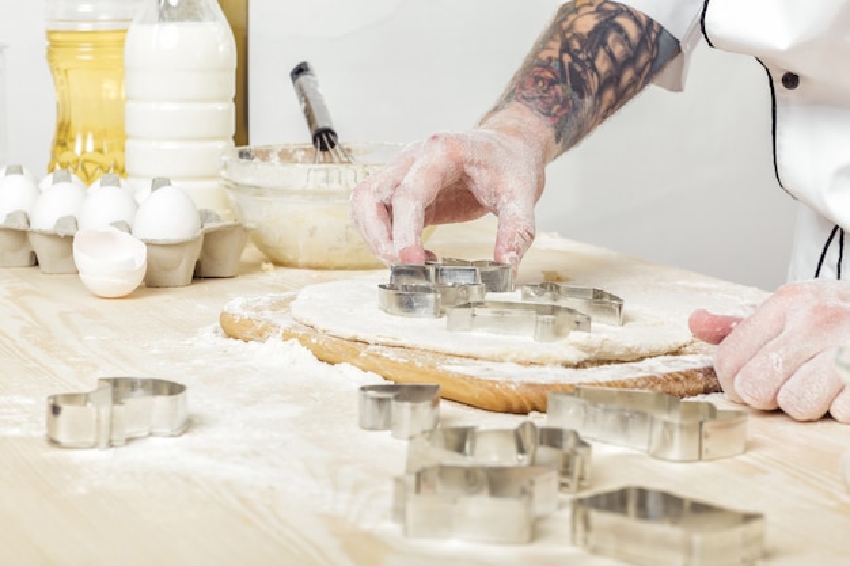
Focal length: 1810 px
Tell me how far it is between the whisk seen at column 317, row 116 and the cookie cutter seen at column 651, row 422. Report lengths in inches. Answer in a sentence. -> Measured point to point, the whisk seen at column 317, row 116 and the cookie cutter seen at column 651, row 422 are 27.9 inches apart.
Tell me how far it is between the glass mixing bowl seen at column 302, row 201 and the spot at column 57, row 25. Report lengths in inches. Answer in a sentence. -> Measured point to point, the glass mixing bowl seen at column 302, row 201 and the spot at column 57, row 25 are 14.9 inches apart.
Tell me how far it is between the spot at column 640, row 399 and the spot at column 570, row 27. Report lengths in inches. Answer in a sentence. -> Measured point to point, the spot at column 640, row 399 and the spot at column 570, row 27 are 21.2 inches apart.
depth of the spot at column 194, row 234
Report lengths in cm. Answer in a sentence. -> Seen from the camera, the spot at column 194, row 234 lies at a depth of 146.1 centimetres.
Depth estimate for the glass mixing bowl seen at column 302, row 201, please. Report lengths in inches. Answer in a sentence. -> Measured from the camera, the glass mixing bowl seen at column 302, row 201 is 60.2 inches away.
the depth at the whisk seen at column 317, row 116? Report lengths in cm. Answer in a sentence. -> The z-distance from the camera to the whisk seen at column 317, row 116 is 168.0 centimetres.
